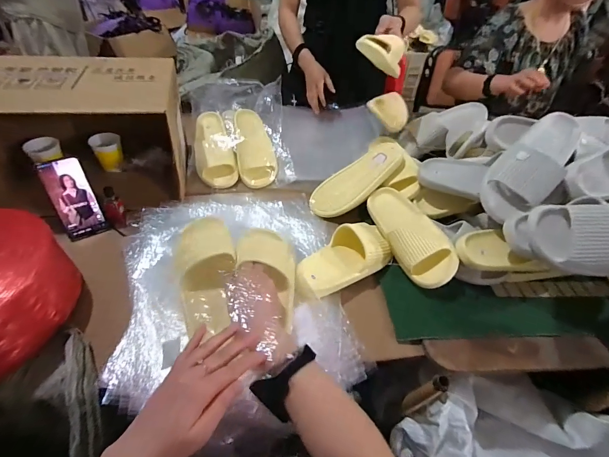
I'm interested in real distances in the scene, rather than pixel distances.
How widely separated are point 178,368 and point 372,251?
415 mm

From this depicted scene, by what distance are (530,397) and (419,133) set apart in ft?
2.415

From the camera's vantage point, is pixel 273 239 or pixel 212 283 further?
pixel 273 239

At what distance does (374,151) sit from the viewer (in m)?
0.829

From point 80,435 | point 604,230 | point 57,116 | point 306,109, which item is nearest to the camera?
point 80,435

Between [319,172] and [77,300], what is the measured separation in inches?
34.94

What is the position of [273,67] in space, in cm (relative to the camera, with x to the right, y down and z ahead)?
(-12.0, -62.4, 127.7)

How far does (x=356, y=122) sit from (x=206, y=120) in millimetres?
550

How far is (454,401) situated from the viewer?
2.016 ft

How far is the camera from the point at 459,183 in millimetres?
774

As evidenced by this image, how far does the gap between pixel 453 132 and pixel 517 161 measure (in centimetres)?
35.6

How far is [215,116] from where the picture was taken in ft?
3.119

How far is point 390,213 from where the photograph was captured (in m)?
0.741

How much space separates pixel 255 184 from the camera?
854mm

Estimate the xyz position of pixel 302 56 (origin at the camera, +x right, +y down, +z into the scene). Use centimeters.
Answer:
(-0.6, -57.6, 109.7)

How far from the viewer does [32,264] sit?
48.0 cm

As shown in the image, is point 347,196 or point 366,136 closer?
point 347,196

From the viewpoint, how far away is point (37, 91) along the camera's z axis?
62.4 centimetres

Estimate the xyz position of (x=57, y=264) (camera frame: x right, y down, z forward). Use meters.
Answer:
(-0.388, 0.057, 0.515)

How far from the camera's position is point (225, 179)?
2.818ft

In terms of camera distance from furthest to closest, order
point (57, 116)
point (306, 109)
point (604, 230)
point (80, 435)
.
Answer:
1. point (306, 109)
2. point (57, 116)
3. point (604, 230)
4. point (80, 435)

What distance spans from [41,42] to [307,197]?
143.9 cm

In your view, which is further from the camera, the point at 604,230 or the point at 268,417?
the point at 604,230
